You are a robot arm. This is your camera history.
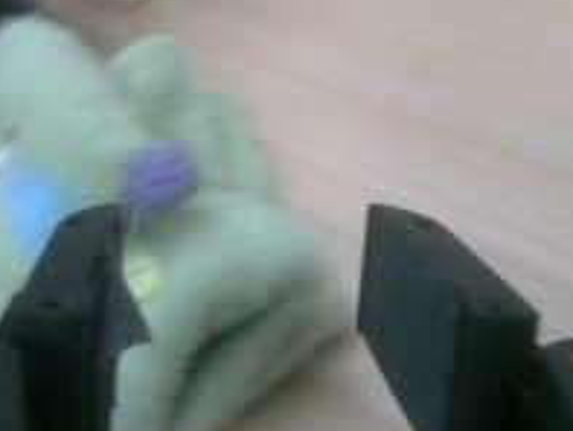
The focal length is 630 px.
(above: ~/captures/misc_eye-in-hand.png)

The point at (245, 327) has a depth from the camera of 13.9 centimetres.
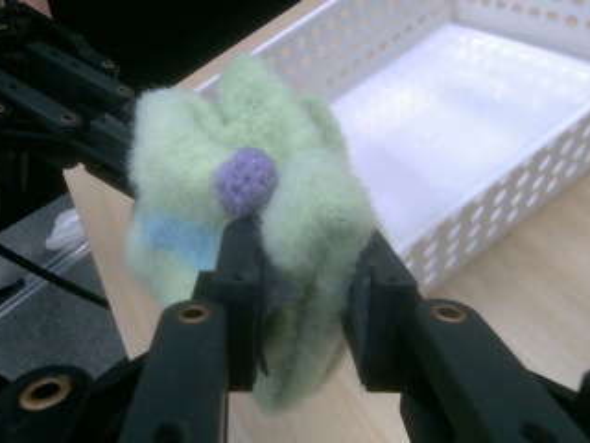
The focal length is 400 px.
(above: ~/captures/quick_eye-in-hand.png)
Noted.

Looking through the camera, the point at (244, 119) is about 10.7 centimetres away.
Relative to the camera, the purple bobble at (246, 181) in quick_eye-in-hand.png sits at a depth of 9.2 centimetres.
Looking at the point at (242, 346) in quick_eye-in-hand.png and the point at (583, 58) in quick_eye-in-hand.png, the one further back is the point at (583, 58) in quick_eye-in-hand.png.
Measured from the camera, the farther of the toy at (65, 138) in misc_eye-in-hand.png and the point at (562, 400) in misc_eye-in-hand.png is the toy at (65, 138) in misc_eye-in-hand.png.
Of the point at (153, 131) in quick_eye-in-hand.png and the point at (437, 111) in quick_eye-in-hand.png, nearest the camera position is the point at (153, 131) in quick_eye-in-hand.png.
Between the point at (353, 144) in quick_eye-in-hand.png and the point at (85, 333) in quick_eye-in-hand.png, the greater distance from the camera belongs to the point at (85, 333) in quick_eye-in-hand.png.
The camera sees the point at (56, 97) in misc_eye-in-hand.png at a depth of 14.2 centimetres.
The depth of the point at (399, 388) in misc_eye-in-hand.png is 9.2 centimetres.
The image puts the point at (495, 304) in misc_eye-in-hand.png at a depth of 7.6 centimetres.
